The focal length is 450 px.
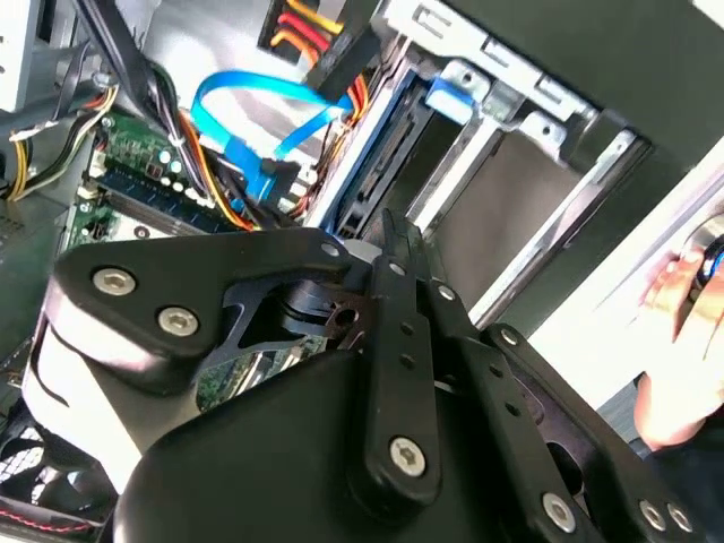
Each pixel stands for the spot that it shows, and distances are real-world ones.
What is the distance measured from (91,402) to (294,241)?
0.057 meters

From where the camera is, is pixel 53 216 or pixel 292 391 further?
pixel 53 216

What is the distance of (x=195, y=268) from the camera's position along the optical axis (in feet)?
0.284

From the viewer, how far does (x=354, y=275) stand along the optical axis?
121 millimetres

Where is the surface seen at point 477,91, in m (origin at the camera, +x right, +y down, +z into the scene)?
(0.041, -0.062, 0.157)

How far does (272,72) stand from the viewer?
302mm

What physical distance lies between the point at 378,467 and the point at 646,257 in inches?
15.34

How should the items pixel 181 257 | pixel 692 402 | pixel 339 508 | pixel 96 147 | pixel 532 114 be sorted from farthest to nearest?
pixel 692 402 → pixel 96 147 → pixel 532 114 → pixel 181 257 → pixel 339 508

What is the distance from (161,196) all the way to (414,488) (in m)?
0.305

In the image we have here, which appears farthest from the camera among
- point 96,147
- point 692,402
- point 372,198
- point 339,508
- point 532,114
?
point 692,402

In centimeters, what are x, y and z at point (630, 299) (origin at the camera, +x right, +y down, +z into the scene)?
(23.7, 2.8, 39.1)

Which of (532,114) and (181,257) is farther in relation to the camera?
(532,114)

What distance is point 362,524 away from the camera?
61 mm

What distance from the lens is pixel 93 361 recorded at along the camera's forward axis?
70 mm

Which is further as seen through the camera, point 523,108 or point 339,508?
point 523,108

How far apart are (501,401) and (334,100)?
9.4 cm

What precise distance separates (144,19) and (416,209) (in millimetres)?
179

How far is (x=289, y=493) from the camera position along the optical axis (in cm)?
6.0

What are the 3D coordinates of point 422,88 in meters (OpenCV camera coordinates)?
(0.023, -0.065, 0.163)

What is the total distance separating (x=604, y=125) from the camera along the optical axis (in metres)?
0.152

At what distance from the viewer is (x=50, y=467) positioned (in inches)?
12.65

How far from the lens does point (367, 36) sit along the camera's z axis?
124 millimetres

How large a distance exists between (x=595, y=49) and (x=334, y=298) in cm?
11.0
